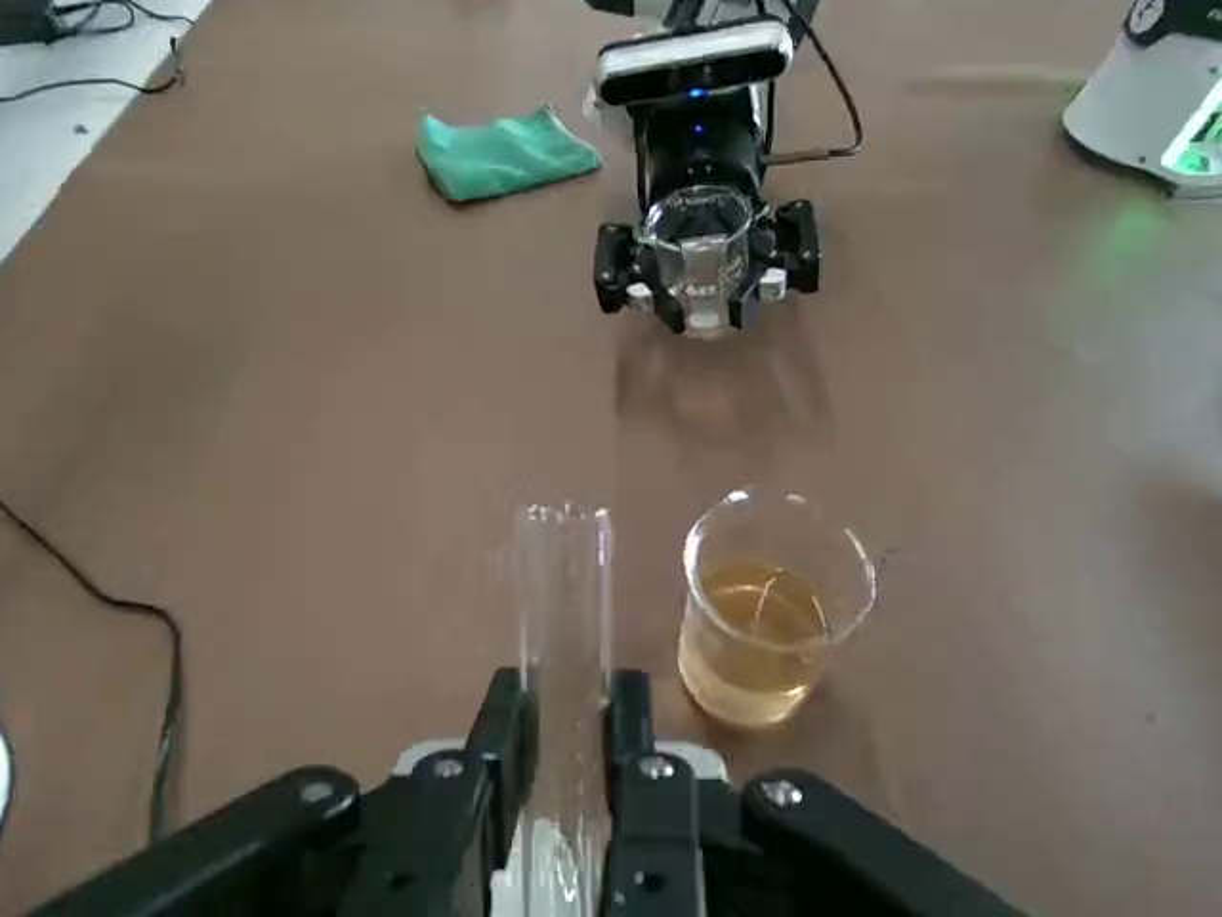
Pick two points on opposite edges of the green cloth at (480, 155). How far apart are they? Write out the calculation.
Real size ≈ 15.3 cm
Endpoints: (421, 160), (589, 147)
Size in pixels = sqrt((589 - 421)^2 + (160 - 147)^2) = 169 px
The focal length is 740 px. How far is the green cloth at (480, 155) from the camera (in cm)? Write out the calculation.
Depth = focal length * real size / size in pixels = 740 * 15.3 / 169 = 67.0 cm
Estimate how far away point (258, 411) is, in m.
0.485
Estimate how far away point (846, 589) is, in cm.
31.1
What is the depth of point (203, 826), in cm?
9.6
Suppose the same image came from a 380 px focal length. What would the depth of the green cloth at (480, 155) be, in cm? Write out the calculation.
Depth = focal length * real size / size in pixels = 380 * 15.3 / 169 = 34.4 cm
